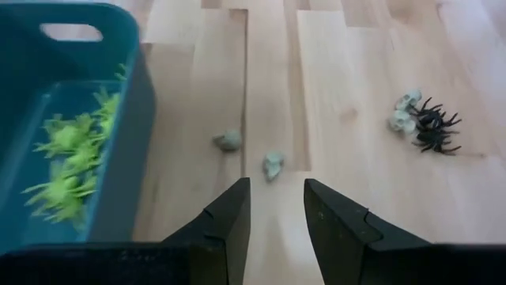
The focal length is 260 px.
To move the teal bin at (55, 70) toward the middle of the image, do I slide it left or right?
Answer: right
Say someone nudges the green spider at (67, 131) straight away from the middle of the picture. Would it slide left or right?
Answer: left
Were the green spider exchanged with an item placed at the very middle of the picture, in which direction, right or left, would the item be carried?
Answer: left
